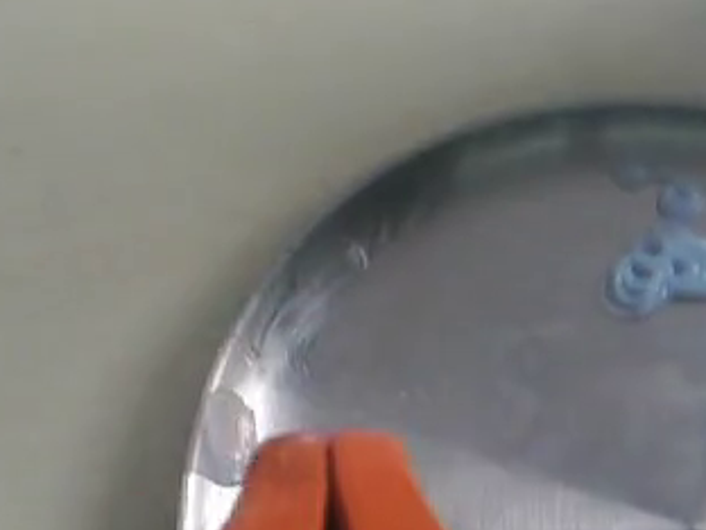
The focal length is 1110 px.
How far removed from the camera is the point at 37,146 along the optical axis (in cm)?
35.1

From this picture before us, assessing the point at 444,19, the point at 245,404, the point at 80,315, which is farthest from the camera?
the point at 444,19

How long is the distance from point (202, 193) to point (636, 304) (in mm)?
133

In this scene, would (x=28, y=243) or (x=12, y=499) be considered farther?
(x=28, y=243)

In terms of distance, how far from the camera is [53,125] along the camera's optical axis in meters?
0.356

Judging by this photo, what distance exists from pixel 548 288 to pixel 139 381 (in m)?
0.119

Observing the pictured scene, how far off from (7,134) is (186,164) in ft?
0.194

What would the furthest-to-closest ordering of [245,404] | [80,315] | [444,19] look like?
[444,19] > [80,315] > [245,404]

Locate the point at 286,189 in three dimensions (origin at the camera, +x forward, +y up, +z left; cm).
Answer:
(34.3, 2.3, 2.1)

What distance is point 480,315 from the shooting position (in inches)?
12.41

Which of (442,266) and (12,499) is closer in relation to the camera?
(12,499)

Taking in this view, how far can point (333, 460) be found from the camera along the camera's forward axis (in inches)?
4.28

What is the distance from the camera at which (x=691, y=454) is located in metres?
0.296

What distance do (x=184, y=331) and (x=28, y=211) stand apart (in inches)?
2.58

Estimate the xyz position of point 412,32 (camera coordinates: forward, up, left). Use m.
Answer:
(0.377, 0.079, -0.020)

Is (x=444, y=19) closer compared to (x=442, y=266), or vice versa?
(x=442, y=266)

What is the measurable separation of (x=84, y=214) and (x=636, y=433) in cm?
17.2

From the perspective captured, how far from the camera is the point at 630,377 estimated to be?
307 millimetres

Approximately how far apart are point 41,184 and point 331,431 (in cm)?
12.4

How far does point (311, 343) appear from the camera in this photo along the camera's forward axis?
30.6cm

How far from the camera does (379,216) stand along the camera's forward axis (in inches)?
12.71

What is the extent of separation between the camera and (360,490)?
102 millimetres

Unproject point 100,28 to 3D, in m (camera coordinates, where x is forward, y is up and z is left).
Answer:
(0.377, 0.081, 0.086)
